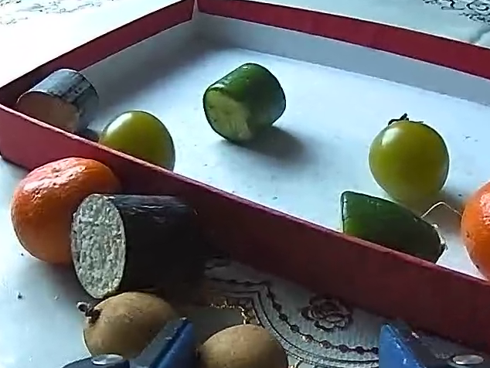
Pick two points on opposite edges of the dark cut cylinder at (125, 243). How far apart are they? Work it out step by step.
True size ≈ 4.5 cm
Endpoints: (71, 251), (201, 233)
Size in pixels = √((201 - 71)² + (251 - 233)²) = 131 px
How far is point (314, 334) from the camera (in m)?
0.191
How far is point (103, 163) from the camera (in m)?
0.218
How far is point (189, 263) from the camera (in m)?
0.191
